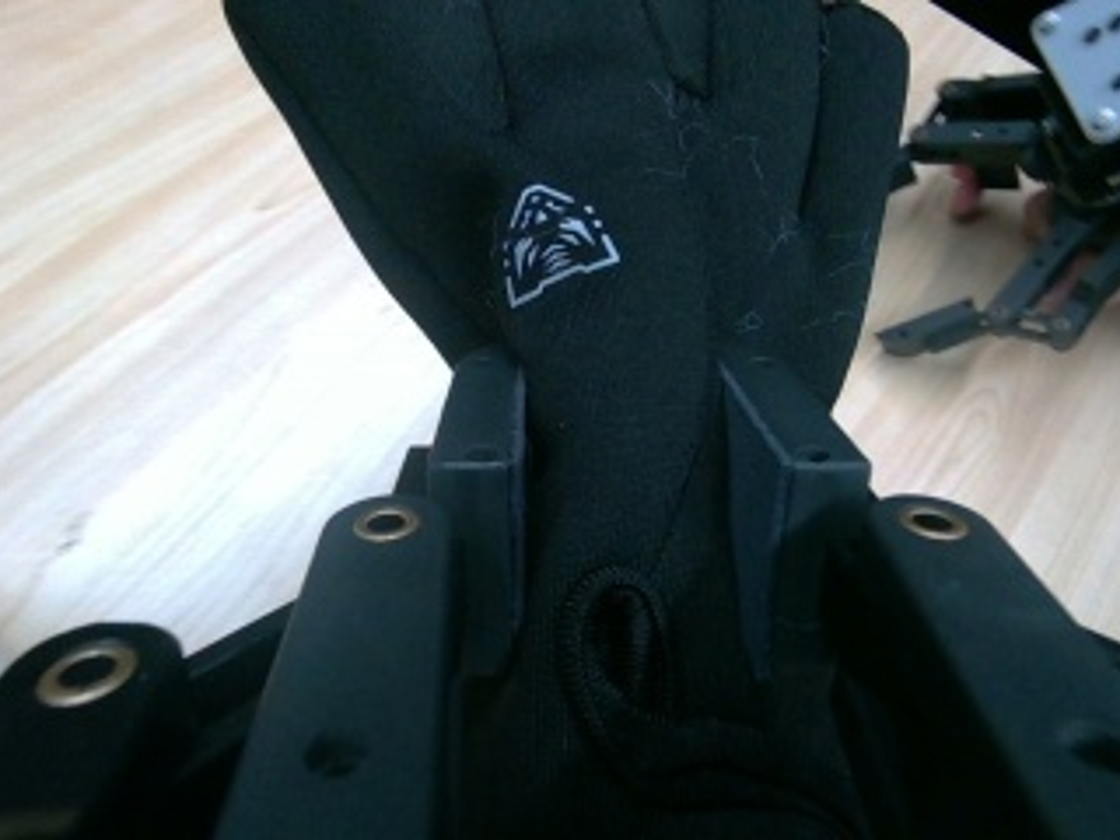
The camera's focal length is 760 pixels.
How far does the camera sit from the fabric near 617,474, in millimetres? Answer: About 97 mm from the camera.
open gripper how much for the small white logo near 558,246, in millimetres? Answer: 15 mm, roughly.
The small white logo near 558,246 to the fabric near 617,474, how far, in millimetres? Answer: ~32 mm
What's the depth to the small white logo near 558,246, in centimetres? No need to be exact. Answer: Maybe 10 cm.
